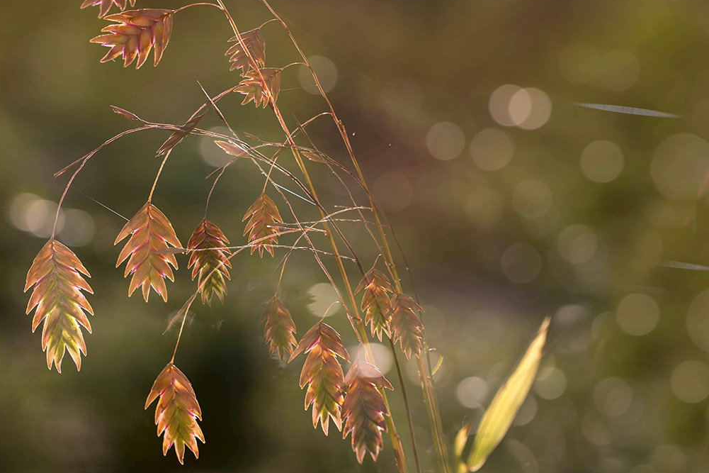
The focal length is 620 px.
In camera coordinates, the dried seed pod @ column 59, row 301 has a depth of 5.7 in.
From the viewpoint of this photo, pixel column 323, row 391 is 5.8 in away.
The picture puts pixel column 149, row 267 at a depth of 6.0 in.
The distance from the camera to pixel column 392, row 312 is 6.3 in.
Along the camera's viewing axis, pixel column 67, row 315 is 5.7 in out.
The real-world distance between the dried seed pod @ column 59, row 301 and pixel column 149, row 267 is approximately 0.9 in.
